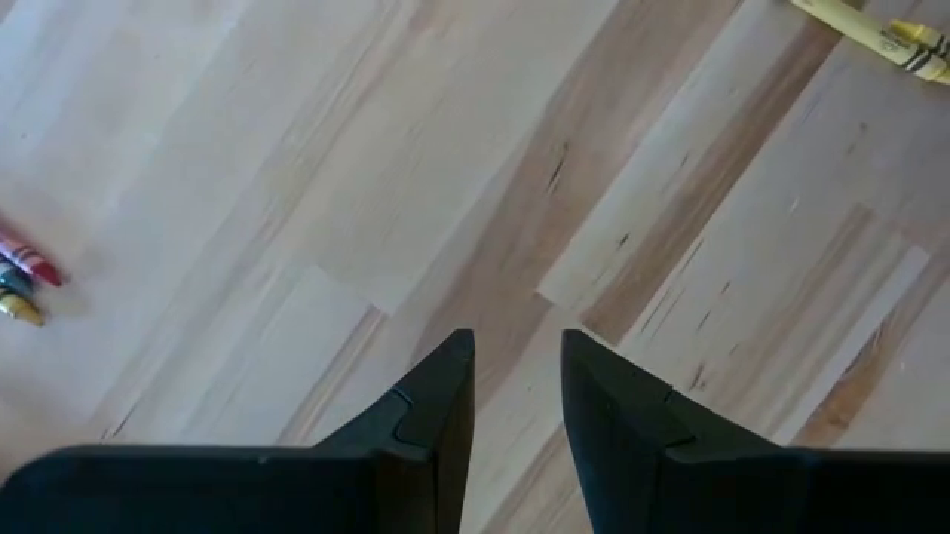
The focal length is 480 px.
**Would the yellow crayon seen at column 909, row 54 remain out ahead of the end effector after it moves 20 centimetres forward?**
No.

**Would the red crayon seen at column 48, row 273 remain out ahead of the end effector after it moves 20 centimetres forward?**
No.

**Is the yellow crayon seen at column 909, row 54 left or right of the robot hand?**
Right.

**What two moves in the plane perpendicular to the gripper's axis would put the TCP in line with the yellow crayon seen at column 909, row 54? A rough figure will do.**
Right 17 centimetres, up 7 centimetres.

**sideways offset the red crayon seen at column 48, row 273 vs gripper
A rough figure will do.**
Left 21 centimetres.

